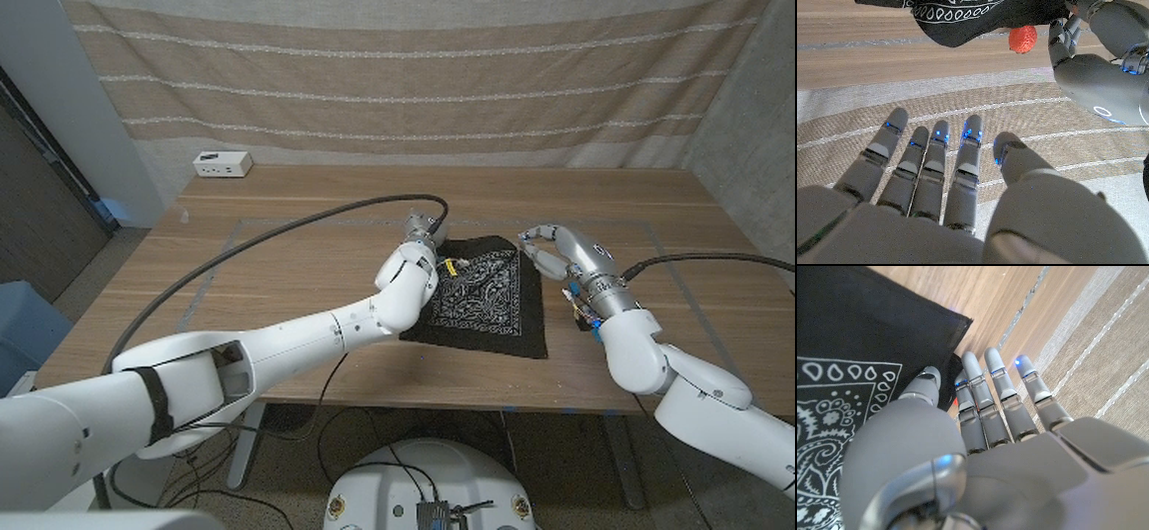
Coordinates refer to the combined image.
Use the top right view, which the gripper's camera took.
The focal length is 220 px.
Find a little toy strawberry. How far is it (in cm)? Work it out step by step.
Pixel: (1022, 40)
Edge pixels: (1009, 39), (1036, 39)
Size in pixels = 1036 - 1009 = 27 px
Actual size: about 4.2 cm
Distance = focal length * actual size / size in pixels = 220 * 4.2 / 27 = 34.2 cm
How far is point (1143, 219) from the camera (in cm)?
90.0
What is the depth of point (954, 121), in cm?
64.8
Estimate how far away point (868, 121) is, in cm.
60.1
